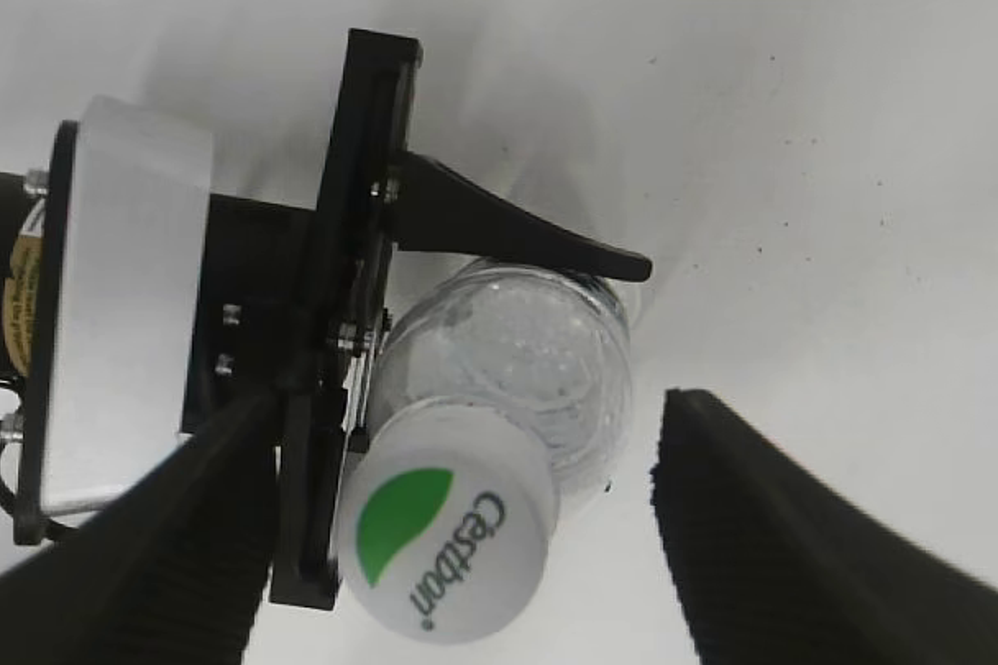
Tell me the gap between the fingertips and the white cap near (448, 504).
9 millimeters
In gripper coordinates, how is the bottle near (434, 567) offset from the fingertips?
left by 5 millimeters, down by 11 millimeters, back by 11 millimeters
